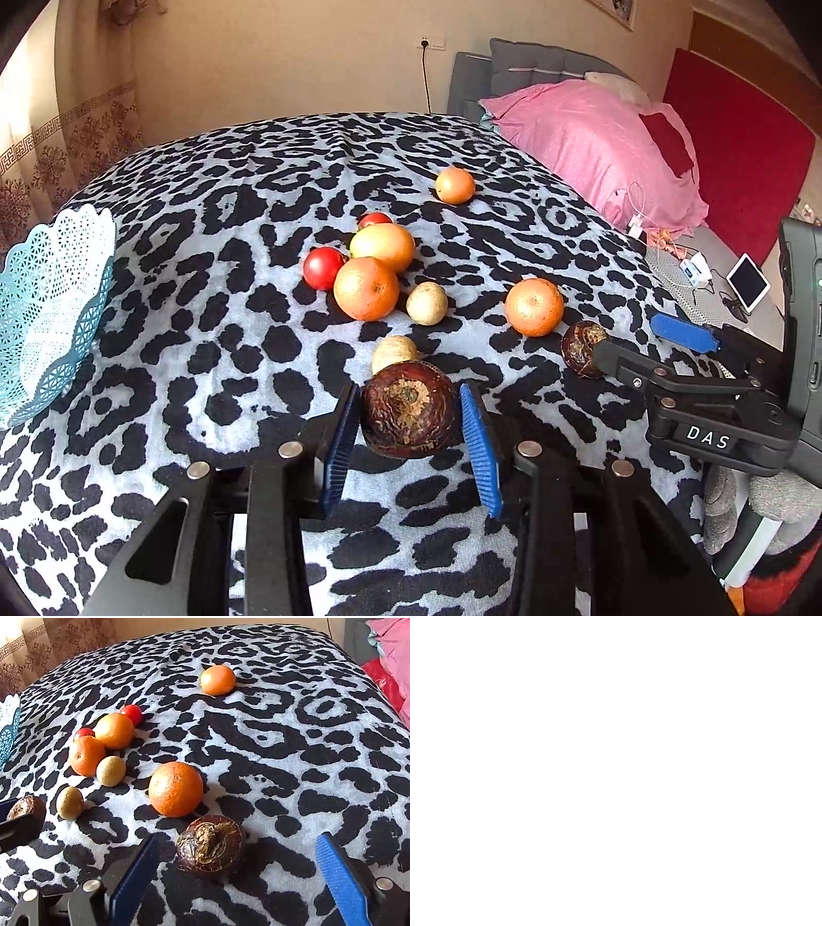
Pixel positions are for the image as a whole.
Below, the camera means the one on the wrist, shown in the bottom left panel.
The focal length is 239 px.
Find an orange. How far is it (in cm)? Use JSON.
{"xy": [176, 789], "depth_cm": 14.8}
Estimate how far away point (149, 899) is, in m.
0.127
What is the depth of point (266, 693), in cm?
26.6
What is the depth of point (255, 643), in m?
0.380
